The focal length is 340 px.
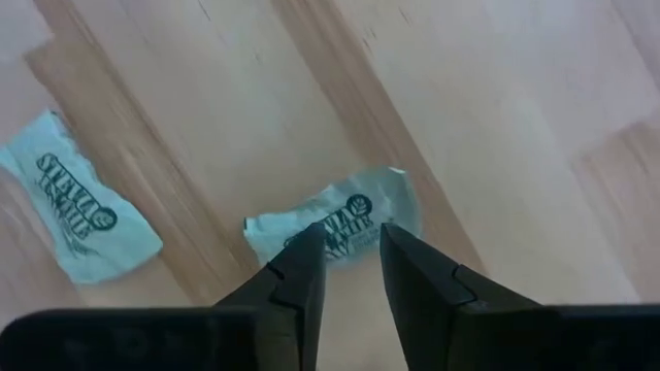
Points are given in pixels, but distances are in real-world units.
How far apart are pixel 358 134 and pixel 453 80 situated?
3.8 centimetres

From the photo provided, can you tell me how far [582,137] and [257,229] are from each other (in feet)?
0.387

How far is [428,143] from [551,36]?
5.6 centimetres

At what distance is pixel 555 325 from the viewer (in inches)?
1.55

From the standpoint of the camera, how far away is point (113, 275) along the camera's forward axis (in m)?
0.116

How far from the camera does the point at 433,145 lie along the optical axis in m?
0.117

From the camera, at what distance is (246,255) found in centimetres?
11.9

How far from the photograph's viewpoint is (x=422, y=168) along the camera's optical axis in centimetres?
11.8

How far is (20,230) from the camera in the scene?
0.383 ft

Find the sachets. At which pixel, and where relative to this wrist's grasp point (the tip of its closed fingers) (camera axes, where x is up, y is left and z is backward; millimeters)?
(340, 223), offset (5, 6, -2)

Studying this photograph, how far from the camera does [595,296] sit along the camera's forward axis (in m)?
0.122

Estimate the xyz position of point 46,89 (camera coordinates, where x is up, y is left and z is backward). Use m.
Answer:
(0.032, 0.096, -0.114)

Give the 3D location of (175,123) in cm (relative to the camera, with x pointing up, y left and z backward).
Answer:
(2.1, 5.2, -11.5)

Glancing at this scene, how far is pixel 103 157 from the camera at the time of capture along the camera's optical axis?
11.6 cm

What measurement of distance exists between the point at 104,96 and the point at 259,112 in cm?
5.3
